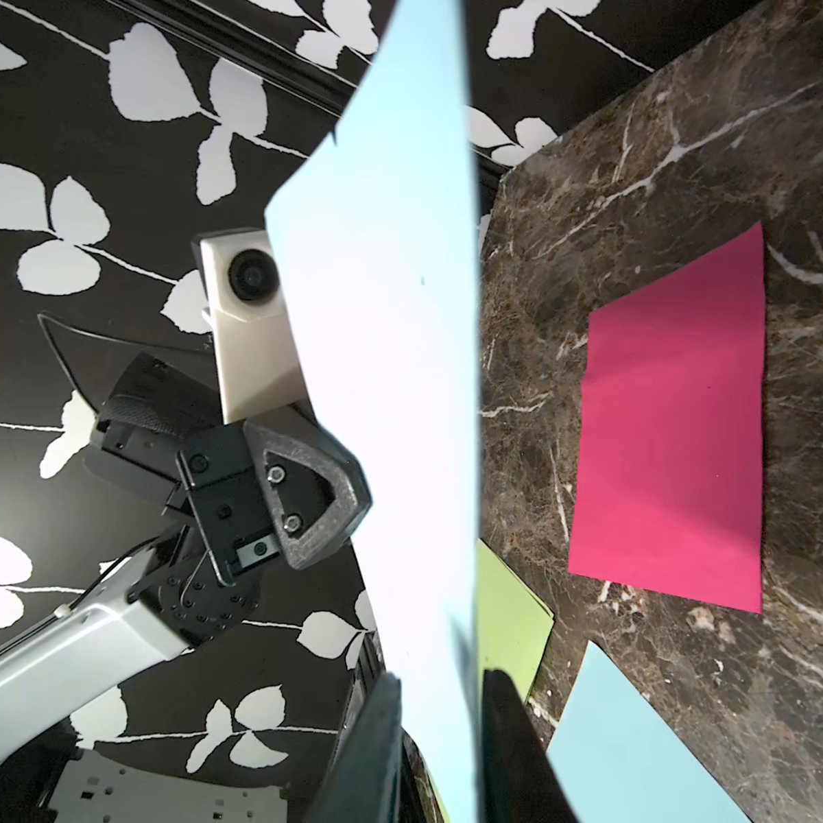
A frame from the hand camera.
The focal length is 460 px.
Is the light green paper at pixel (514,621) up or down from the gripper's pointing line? Down.
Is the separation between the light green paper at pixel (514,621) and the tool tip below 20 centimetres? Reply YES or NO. NO.
